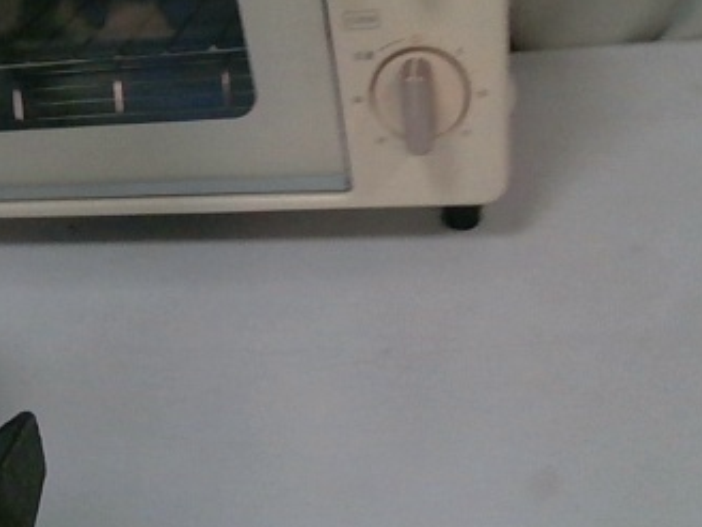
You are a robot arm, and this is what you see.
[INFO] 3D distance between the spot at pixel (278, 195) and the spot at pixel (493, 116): 3.8 inches.
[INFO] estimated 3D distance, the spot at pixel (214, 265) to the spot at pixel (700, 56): 12.1 inches.
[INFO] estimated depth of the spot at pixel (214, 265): 15.0 inches.
